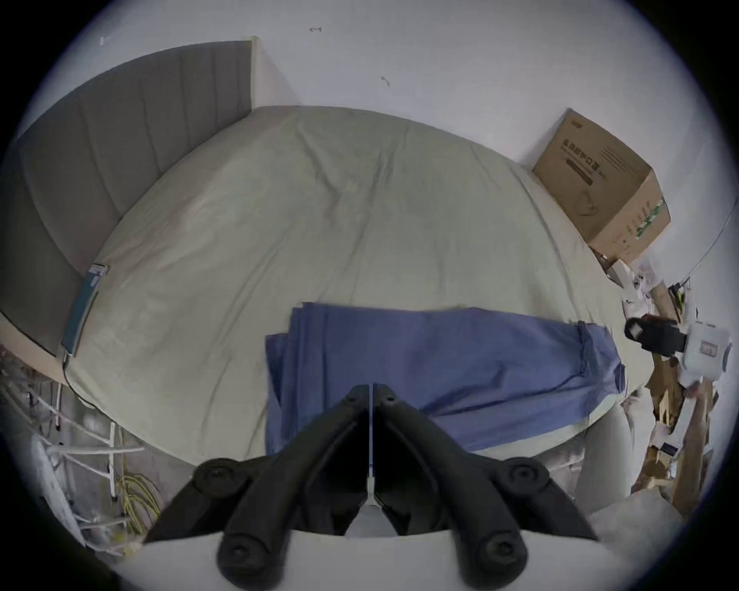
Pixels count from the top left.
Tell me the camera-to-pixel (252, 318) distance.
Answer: Roughly 21.1 cm.
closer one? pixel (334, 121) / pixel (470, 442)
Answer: Pixel (470, 442).
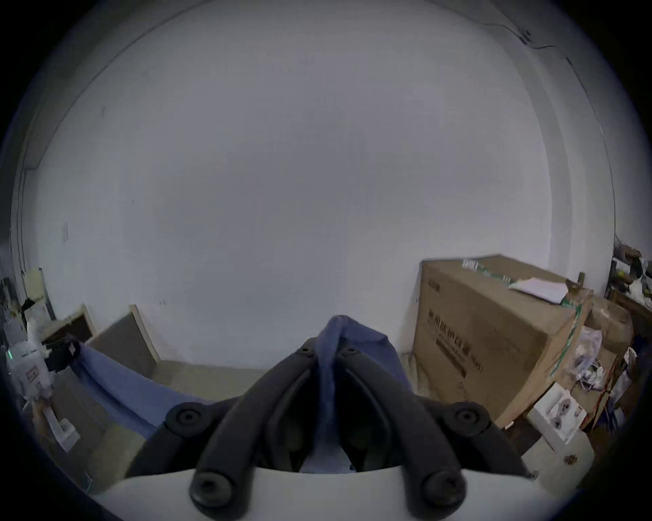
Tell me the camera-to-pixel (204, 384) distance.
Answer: Roughly 67.7 cm.
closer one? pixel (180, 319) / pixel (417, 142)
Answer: Pixel (417, 142).
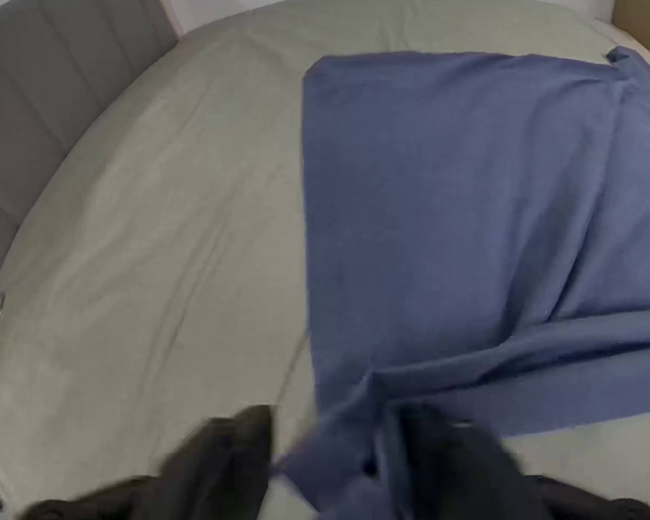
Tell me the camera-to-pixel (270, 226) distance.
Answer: Roughly 17.6 cm.
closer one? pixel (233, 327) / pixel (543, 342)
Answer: Pixel (543, 342).
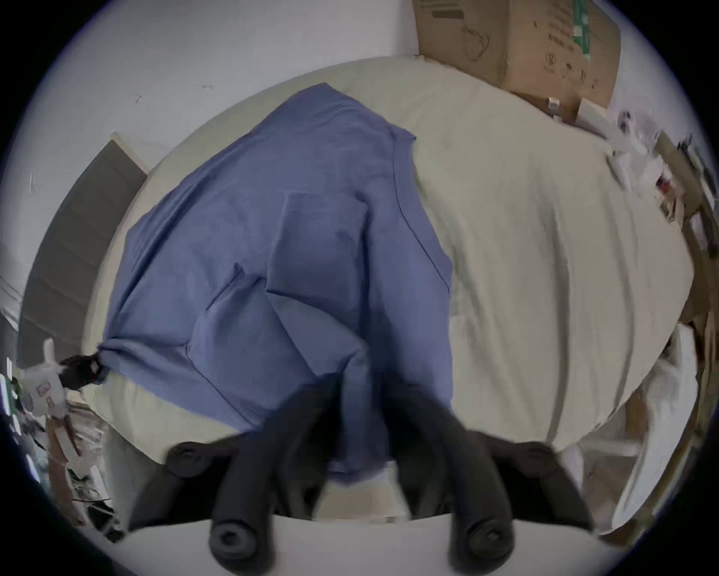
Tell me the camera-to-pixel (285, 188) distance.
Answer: Roughly 21.8 cm.
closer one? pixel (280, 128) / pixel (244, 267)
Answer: Pixel (244, 267).
